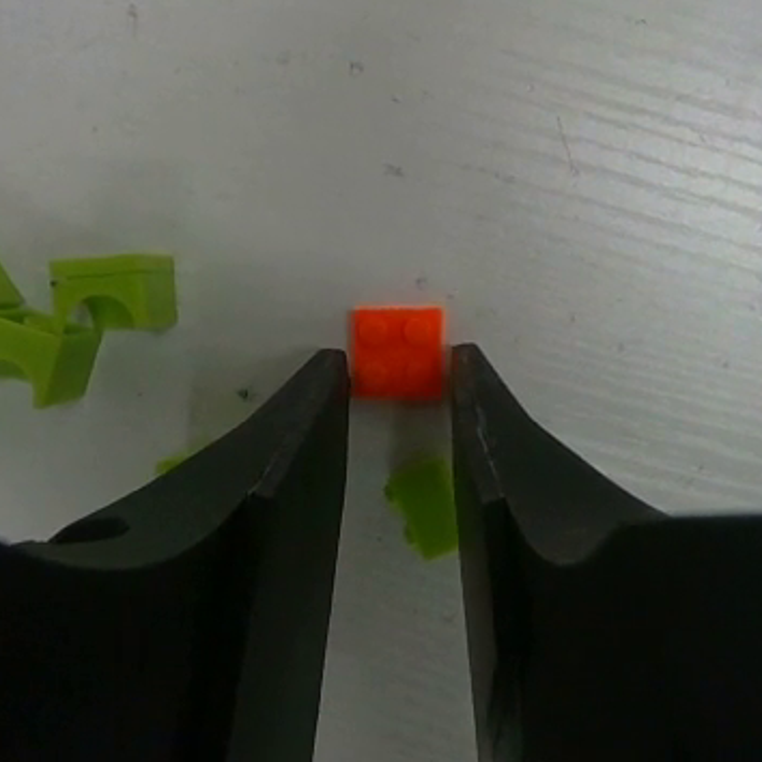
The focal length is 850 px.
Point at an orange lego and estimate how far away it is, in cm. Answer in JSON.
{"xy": [397, 341], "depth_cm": 15.1}
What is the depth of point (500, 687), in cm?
6.7
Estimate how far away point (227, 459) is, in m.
0.094
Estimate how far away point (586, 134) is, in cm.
15.2
